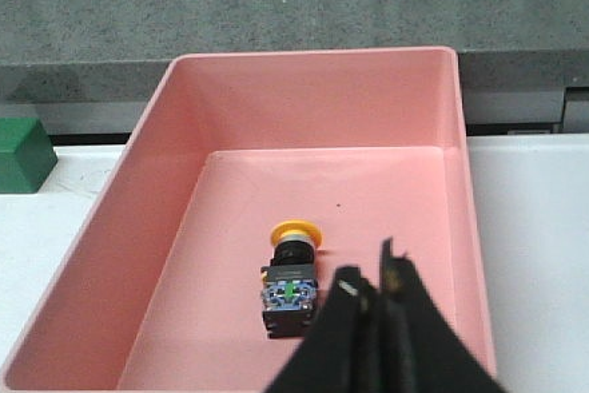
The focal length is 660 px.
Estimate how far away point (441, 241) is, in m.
0.503
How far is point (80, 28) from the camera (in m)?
0.630
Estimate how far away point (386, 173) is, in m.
0.570
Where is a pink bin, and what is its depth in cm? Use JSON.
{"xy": [144, 349], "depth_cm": 43.9}
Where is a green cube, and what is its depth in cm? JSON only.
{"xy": [11, 157], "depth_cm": 55.8}
